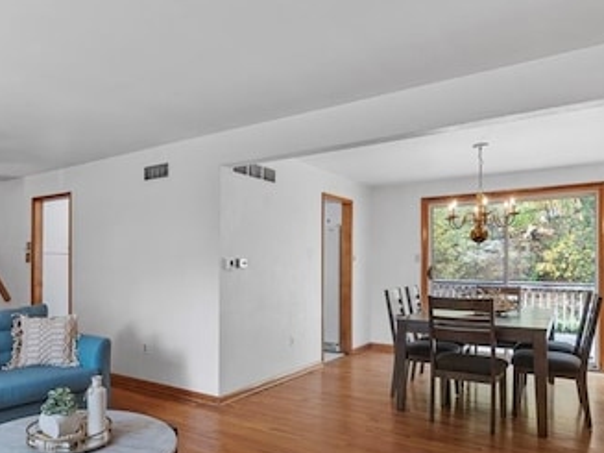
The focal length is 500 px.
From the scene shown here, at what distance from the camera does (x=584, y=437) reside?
12.8ft

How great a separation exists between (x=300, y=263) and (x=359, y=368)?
148 cm

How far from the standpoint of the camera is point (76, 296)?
5154mm

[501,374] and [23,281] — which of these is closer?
[501,374]

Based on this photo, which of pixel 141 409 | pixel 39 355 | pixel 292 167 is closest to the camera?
pixel 39 355

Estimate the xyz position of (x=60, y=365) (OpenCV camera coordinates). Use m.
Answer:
(-1.78, 1.02, 3.37)

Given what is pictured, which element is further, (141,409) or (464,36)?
(141,409)

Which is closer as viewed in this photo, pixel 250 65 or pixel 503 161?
pixel 250 65

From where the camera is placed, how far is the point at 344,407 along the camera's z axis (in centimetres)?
436

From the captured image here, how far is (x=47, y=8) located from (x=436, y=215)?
19.9 feet

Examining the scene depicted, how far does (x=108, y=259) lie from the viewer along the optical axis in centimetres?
494

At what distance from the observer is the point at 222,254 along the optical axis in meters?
4.34

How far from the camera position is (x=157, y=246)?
4.64 meters

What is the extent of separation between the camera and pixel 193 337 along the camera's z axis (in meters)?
4.41

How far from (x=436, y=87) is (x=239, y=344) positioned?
104 inches

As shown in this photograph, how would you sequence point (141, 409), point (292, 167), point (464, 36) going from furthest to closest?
point (292, 167), point (141, 409), point (464, 36)

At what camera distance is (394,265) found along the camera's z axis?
24.5ft

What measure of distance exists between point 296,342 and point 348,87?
9.98ft

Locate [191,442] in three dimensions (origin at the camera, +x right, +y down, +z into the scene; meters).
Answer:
(-0.77, 1.49, 3.27)

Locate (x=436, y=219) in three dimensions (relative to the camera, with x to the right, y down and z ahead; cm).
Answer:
(174, -7, 739)

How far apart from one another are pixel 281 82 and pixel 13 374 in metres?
2.63

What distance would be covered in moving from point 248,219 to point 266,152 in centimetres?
86

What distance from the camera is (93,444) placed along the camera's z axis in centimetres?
193
